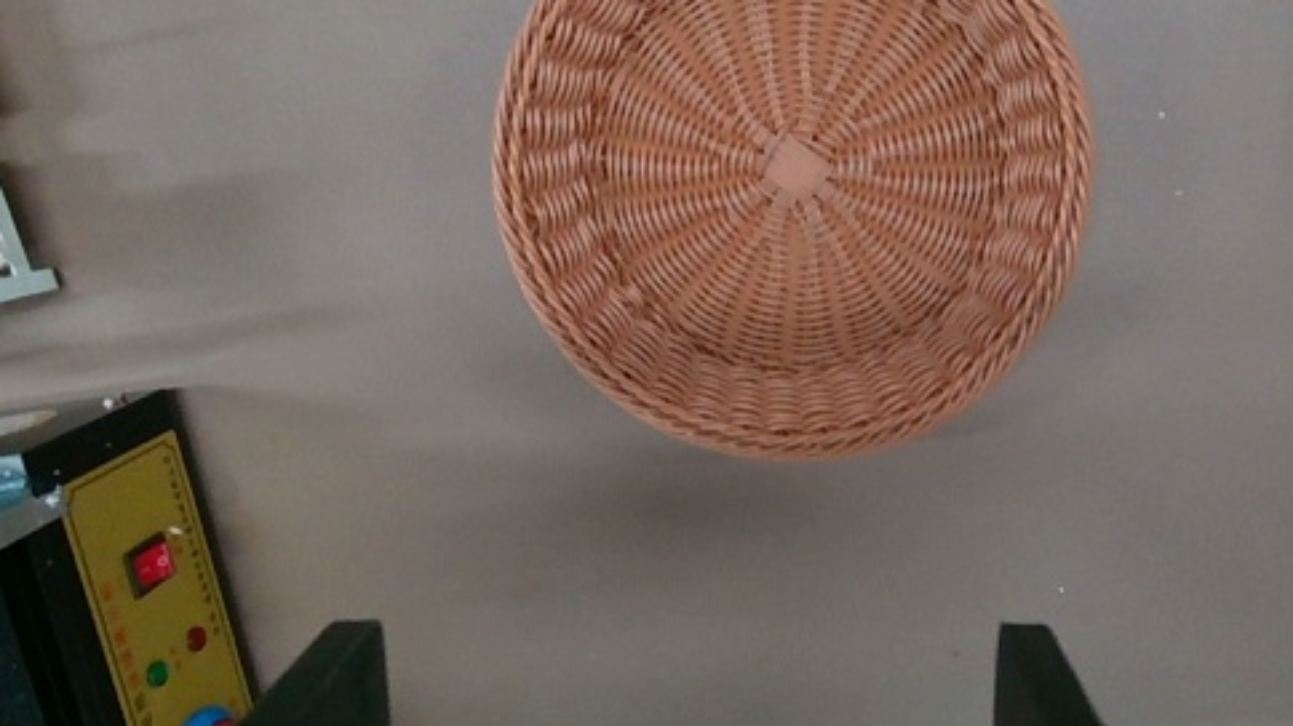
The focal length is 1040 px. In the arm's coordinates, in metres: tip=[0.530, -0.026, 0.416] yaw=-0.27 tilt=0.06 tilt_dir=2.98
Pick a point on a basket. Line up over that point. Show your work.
Basket: at (794, 158)
Where the gripper would land: (794, 275)
Error right in the image ≈ 0.001 m
Error up in the image ≈ 0.063 m
Image right, in the arm's axes = (cos(yaw), sin(yaw)) = (cos(-0.27), sin(-0.27)) = (0.964, -0.267)
Image up, in the arm's axes = (-sin(yaw), cos(yaw)) = (0.267, 0.964)
Move = error right × image right + error up × image up = 0.001 × (0.964, -0.267) + 0.063 × (0.267, 0.964) = (0.018, 0.060) m
New position = tip + move = (0.530, -0.026) + (0.018, 0.060) = (0.548, 0.034) m
Distance to move = √(0.018² + 0.060²) = 0.063 m
Lined up before the move (within 0.02 m)? 0.063 ≥ 0.02, so no
